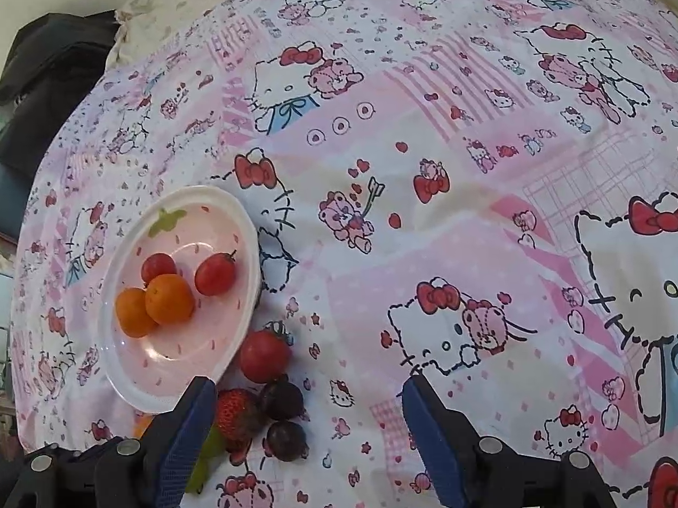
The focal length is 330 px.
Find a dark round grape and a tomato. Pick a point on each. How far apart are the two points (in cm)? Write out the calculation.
Dark round grape: pixel (285, 438), depth ≈ 18.2 cm
Tomato: pixel (264, 354), depth ≈ 19.6 cm
Difference across the image ≈ 5.1 cm
Depth difference = 19.6 − 18.2 = 1.4 cm
Straight-line distance = √(difference across the image² + depth difference²) = √(5.1² + 1.4²) = 5.3 cm
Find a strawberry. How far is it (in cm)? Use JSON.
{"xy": [240, 419], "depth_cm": 19.0}
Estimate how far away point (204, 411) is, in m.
0.10
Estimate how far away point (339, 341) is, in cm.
18.7
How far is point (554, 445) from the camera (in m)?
0.12
